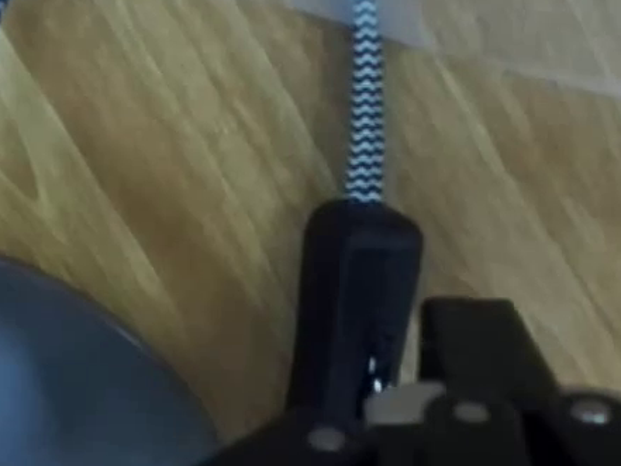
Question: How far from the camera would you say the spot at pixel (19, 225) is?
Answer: Approximately 0.185 meters.

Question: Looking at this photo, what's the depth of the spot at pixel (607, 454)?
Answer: 0.118 meters or so.

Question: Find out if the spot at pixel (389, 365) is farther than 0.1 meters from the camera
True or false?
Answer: true

